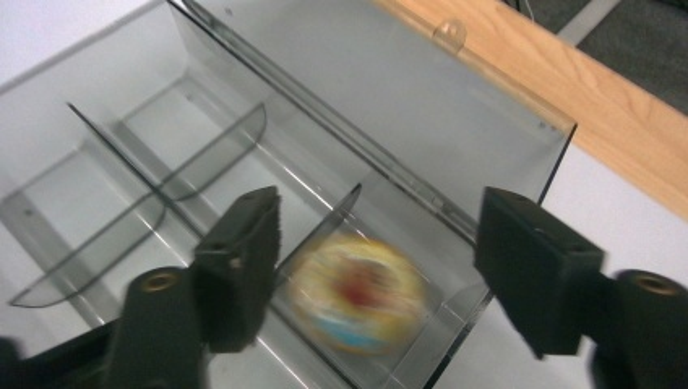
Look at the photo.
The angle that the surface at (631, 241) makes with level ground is 0 deg.
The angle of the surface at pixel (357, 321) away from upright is 82 deg.
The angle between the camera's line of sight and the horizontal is 66 deg.
